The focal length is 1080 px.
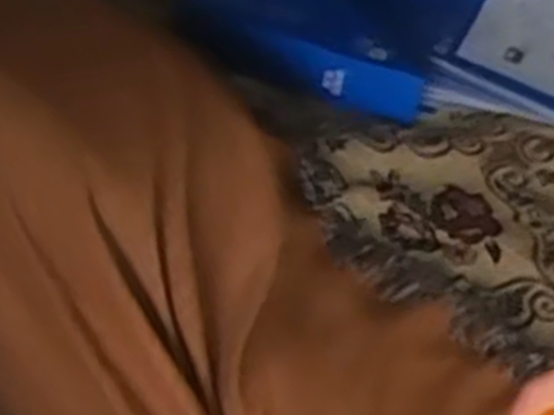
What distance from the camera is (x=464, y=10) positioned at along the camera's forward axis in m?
1.31

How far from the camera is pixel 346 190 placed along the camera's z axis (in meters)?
1.08

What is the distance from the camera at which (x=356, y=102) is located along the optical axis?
1.17 meters

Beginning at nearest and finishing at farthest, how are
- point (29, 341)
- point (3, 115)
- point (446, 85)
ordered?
point (3, 115) → point (29, 341) → point (446, 85)

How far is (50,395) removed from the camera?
3.546 ft

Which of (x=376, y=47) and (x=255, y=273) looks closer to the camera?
(x=255, y=273)

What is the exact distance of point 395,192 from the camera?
110.0cm

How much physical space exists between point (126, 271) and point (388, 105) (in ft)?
1.25

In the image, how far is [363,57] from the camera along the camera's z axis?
3.792 ft

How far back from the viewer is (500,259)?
1068 mm

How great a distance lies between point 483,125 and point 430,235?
183mm

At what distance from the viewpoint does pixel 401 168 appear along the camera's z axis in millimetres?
1126

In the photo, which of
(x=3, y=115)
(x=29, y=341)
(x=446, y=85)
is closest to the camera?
(x=3, y=115)

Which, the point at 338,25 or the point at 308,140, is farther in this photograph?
the point at 338,25

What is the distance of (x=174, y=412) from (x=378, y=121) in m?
0.40

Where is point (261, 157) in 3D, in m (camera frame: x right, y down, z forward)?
(-0.015, -0.049, 1.057)

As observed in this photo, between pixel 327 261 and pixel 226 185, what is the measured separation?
11.9cm

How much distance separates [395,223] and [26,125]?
371 mm

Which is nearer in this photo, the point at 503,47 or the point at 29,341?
the point at 29,341

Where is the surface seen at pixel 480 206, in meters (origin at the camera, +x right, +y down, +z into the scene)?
(0.207, -0.002, 1.109)

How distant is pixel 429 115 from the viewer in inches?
46.69

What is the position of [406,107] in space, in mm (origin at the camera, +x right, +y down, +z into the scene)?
(141, -110, 1183)

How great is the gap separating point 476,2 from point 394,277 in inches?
17.75
